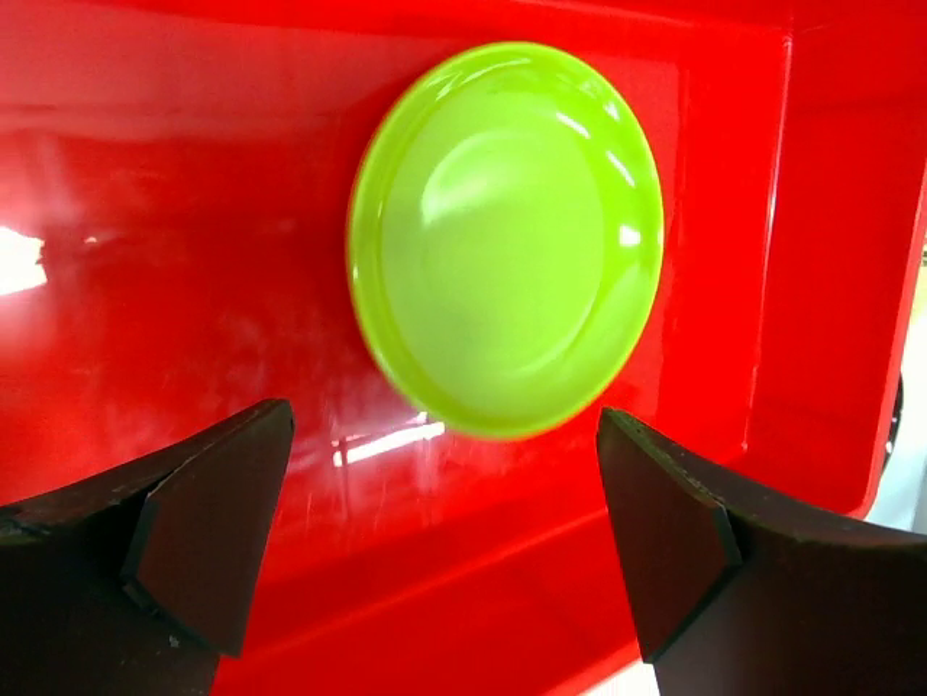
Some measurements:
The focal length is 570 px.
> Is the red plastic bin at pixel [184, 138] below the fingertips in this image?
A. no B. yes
A.
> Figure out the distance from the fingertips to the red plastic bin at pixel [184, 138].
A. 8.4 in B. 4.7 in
B.
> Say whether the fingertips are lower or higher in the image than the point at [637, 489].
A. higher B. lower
A.
